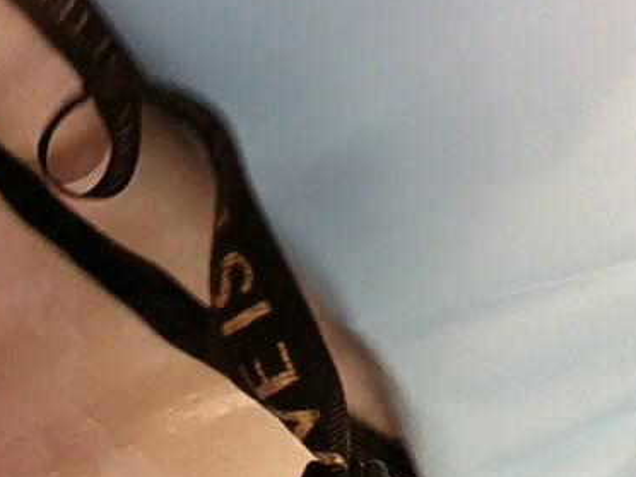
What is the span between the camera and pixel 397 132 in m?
0.131

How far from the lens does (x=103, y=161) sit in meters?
0.174

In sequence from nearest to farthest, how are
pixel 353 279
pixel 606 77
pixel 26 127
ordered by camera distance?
pixel 606 77 → pixel 353 279 → pixel 26 127

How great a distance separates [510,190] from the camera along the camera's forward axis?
0.132m

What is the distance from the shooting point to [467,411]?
155mm

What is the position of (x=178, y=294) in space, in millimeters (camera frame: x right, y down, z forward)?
(-41, 17, 174)

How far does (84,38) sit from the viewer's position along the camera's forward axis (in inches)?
6.57

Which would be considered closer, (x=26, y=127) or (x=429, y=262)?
(x=429, y=262)

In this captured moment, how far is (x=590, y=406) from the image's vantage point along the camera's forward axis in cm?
16.4

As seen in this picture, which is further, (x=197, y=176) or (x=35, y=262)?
(x=197, y=176)

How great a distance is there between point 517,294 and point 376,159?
4.8 cm

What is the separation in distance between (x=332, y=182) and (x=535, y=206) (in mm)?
47

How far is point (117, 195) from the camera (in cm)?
17.4

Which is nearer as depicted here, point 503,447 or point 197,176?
point 503,447

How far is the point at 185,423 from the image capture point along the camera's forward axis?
16.7cm

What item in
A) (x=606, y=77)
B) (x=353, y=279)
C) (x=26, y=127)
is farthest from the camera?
(x=26, y=127)

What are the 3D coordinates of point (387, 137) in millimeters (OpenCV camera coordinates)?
(15, -22, 131)

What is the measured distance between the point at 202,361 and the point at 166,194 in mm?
51

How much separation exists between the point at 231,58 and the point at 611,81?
8.7 cm

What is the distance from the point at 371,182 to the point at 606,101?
5.7cm

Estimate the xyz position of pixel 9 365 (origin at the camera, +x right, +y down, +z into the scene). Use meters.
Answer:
(-0.086, 0.037, 0.152)

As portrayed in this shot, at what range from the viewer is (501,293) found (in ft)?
0.466

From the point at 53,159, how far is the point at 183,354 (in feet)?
0.228
